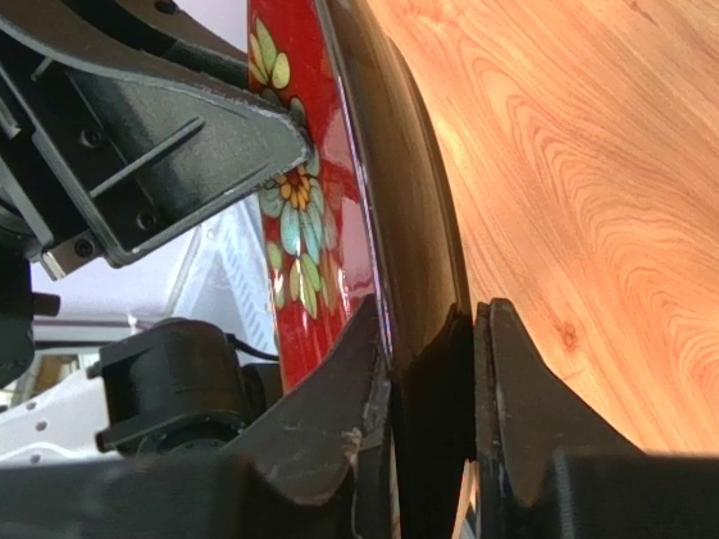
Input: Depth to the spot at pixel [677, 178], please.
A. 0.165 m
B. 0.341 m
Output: B
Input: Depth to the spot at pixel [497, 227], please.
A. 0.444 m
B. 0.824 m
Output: A
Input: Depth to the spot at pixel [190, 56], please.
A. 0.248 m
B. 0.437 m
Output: A
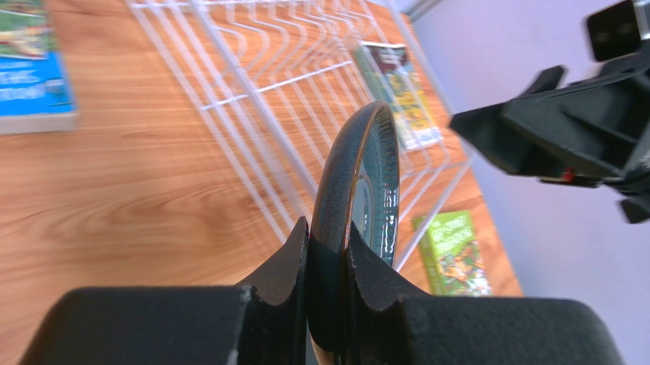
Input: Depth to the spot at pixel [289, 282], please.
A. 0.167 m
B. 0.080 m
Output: B
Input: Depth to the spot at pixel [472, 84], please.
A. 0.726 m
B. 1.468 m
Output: A
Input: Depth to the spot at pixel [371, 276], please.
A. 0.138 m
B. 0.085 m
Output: B
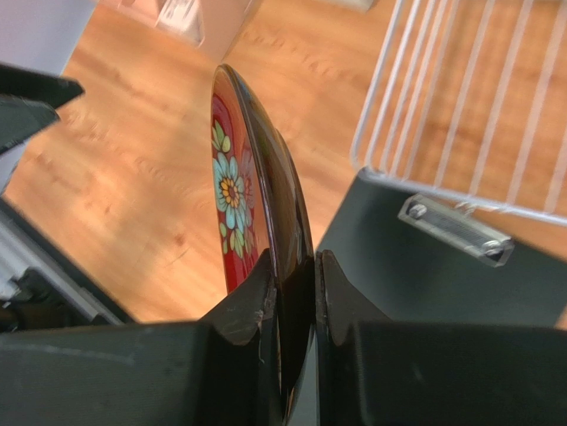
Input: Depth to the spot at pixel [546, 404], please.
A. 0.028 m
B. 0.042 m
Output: A
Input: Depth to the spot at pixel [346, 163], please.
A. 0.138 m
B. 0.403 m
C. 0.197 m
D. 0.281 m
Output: B
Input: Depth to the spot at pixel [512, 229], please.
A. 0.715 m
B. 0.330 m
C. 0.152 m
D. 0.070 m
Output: B
